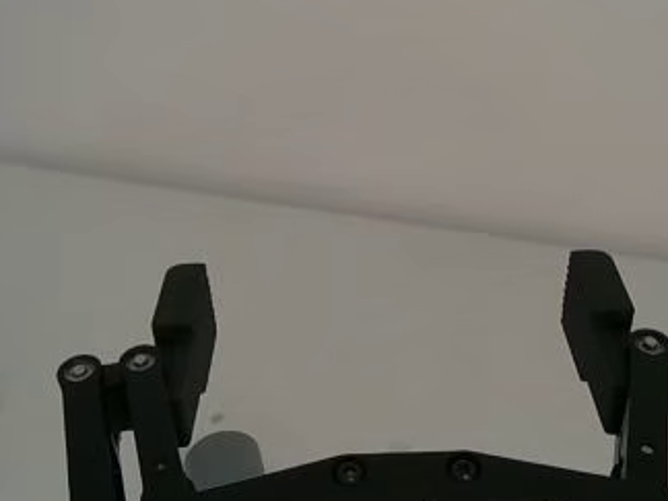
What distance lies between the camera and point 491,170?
448mm

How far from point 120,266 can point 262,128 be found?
0.111 metres

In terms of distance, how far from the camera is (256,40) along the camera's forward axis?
1.439 ft

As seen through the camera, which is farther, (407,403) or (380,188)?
(380,188)

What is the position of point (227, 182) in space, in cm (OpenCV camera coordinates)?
(-6.4, -4.2, 49.4)

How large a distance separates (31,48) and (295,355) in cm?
24.4

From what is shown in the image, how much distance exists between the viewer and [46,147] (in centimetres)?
50.8

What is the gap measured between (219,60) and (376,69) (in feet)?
0.292

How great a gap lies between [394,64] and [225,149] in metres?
0.117

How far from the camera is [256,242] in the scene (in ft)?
1.523

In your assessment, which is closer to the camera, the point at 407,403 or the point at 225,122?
the point at 407,403

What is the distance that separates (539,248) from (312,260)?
130mm

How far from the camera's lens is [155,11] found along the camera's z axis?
1.448ft

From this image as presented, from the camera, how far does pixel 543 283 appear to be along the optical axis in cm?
44.0

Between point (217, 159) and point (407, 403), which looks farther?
point (217, 159)

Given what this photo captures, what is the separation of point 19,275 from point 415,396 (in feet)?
0.718

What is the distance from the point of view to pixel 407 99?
0.437 meters

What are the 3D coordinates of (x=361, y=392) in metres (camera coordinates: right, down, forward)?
(0.013, 0.065, 0.374)

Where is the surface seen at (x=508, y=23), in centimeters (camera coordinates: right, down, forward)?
(8.8, -11.5, 40.2)

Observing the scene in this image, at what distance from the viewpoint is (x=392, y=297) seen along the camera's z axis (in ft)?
1.405

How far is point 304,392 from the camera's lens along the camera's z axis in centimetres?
37.4
